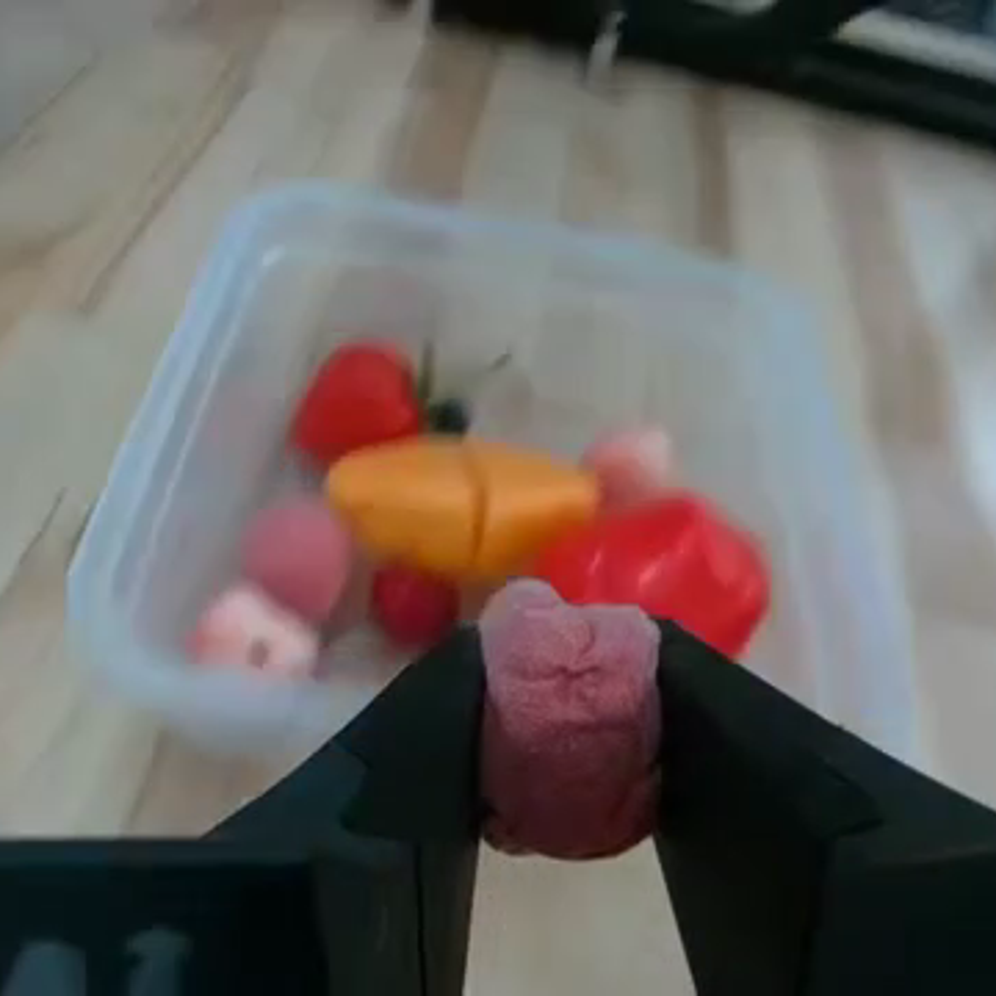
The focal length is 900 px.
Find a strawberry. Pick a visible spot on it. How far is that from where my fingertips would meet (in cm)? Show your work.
Where the fingertips would meet: pixel (553, 664), depth ≈ 11.0 cm
Strawberry: pixel (416, 598), depth ≈ 23.5 cm
Forward = object depth - fingertip depth = 23.5 - 11.0 = 12.5 cm
Right of the fingertips ≈ -2.4 cm
Down from the fingertips ≈ 0.5 cm
Straight-line distance = sqrt(forward^2 + right^2 + down^2) = sqrt(12.5^2 + (-2.4)^2 + 0.5^2) = 12.7 cm
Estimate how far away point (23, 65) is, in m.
0.41
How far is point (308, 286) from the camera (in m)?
0.26
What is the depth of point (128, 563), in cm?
16.8
